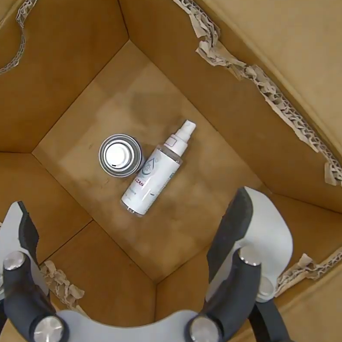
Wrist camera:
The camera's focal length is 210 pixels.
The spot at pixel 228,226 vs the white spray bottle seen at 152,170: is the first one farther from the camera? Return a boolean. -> False
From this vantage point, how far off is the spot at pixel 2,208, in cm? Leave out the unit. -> 17.7
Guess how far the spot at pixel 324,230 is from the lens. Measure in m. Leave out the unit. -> 0.190
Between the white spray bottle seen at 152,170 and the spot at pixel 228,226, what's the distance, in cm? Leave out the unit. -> 18.1
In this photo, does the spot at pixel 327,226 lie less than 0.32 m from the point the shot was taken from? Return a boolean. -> True
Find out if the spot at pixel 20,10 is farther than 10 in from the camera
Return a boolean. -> False
